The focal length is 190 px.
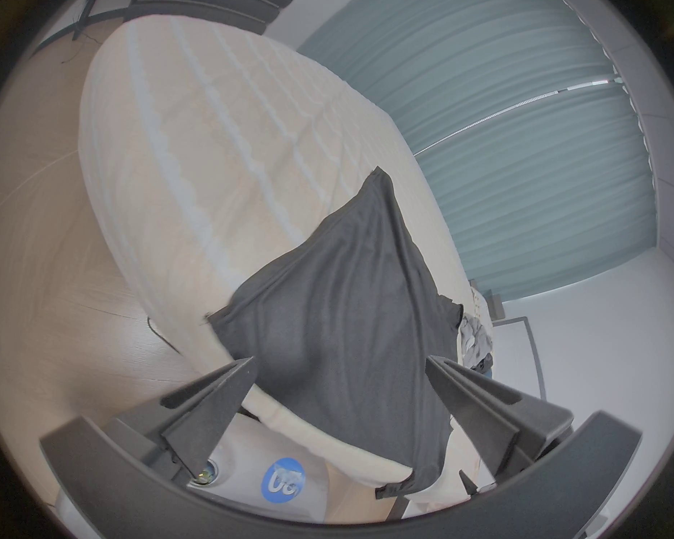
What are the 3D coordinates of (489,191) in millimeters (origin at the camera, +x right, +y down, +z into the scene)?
(1234, -628, 1175)

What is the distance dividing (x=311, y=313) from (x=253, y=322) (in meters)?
0.05

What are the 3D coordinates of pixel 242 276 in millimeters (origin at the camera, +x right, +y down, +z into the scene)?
(-72, 5, 133)

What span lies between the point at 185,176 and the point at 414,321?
1.207ft

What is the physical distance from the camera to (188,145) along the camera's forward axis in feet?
0.37

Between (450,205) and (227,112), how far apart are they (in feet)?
5.59

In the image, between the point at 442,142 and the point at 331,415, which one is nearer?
the point at 331,415

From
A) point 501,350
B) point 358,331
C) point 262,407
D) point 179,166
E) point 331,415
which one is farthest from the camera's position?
point 501,350

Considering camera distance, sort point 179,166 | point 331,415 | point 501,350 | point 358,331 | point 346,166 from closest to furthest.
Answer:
point 179,166 < point 331,415 < point 358,331 < point 346,166 < point 501,350

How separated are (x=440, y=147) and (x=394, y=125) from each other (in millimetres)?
494

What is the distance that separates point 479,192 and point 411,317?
1.55m

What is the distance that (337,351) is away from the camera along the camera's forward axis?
173 mm

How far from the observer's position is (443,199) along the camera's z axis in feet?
4.61

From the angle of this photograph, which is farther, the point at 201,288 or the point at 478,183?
the point at 478,183

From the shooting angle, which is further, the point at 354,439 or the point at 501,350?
the point at 501,350

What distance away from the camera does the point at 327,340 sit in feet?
0.55

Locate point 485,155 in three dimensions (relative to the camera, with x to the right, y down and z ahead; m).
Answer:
(1.143, -0.886, 1.058)

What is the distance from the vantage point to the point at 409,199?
0.54 m

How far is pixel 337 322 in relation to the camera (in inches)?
7.18

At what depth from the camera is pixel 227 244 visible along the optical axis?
129 millimetres

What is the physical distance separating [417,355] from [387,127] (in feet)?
3.14

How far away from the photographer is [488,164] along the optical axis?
1.08 meters

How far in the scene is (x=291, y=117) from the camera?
8.53 inches
